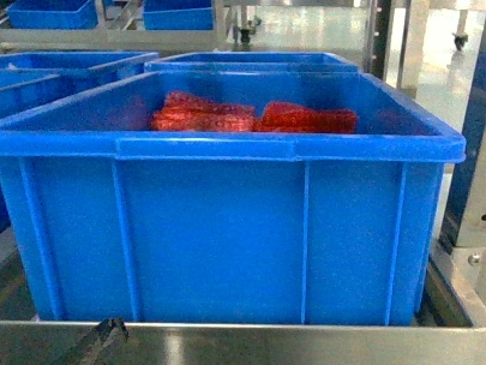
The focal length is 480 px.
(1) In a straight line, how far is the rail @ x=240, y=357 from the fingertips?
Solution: roughly 29.5cm
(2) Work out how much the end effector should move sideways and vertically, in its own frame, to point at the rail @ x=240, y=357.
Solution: 3.8cm left, 21.3cm down
